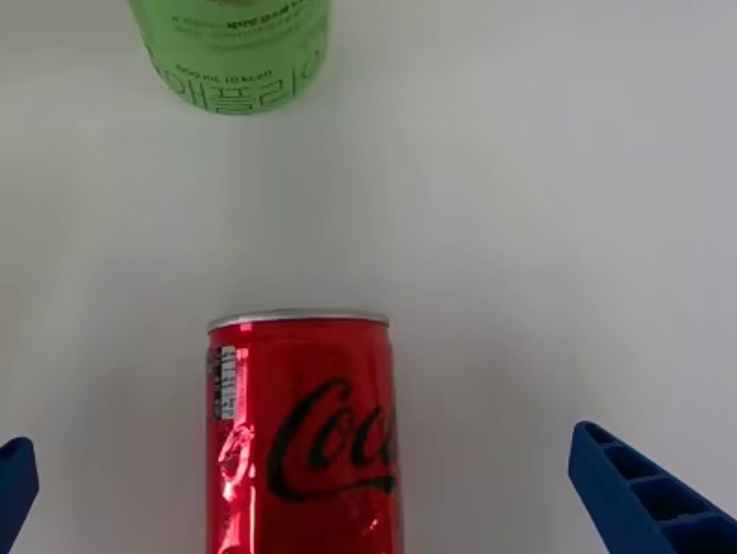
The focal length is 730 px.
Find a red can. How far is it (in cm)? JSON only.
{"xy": [308, 545], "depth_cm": 16.9}
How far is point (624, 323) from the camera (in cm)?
23.7
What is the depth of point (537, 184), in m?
0.249
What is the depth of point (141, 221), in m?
0.243
